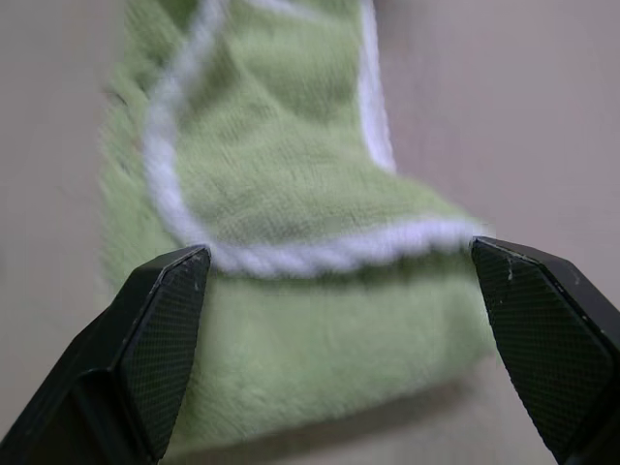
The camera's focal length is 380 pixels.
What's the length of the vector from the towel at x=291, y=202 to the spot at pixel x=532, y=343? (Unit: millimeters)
71 mm
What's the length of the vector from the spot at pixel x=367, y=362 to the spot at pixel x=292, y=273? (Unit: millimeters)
35 mm
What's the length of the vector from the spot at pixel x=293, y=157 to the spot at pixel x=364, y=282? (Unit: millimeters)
47 mm
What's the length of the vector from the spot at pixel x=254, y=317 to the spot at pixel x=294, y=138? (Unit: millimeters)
63 mm
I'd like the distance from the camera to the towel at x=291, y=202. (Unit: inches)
4.5 in
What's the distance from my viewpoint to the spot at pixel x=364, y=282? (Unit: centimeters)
11.0 cm
